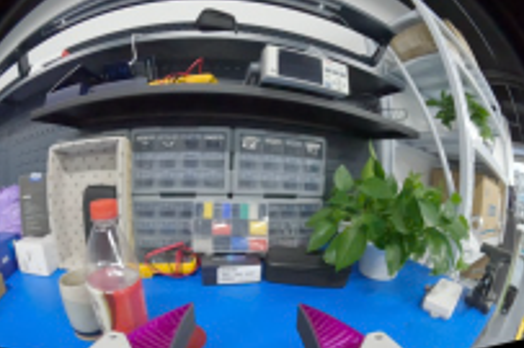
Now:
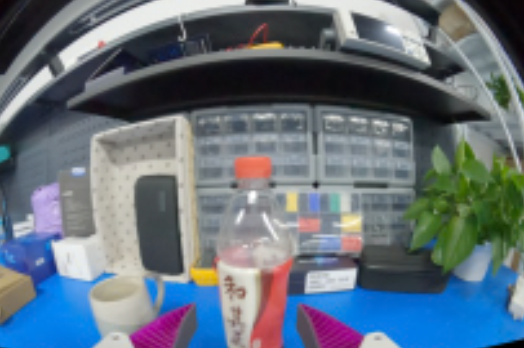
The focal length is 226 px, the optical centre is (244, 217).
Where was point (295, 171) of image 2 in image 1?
[213, 184]
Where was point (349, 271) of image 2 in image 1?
[254, 267]
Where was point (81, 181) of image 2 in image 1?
[38, 186]
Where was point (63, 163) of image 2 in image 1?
[19, 164]
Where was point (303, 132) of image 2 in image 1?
[222, 151]
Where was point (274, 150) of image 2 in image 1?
[197, 166]
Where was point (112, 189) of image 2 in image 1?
[63, 194]
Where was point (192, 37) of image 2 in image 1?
[140, 58]
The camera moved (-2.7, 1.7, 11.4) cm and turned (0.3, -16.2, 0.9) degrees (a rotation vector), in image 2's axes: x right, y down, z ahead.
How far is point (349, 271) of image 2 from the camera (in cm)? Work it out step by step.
In image 1: (254, 267)
Lens distortion: too large to triangulate
Estimated depth ≈ 38.5 cm
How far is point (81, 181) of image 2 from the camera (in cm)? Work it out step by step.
In image 1: (38, 186)
Lens distortion: too large to triangulate
Estimated depth ≈ 50.1 cm
